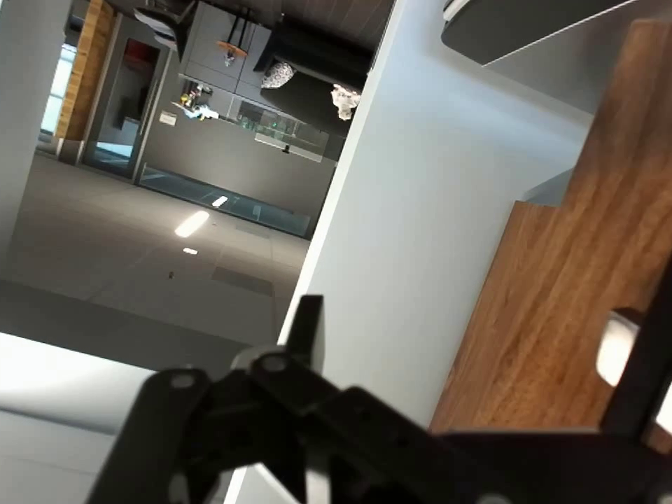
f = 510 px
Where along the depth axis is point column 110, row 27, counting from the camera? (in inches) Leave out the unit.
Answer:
279.4
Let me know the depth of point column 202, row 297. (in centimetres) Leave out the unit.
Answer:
386.2
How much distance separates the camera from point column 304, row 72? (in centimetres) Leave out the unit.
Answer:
550.0
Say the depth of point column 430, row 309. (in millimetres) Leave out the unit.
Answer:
929
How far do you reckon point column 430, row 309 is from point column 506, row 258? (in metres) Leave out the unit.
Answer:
0.164
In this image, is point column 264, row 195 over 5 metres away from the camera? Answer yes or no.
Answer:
yes
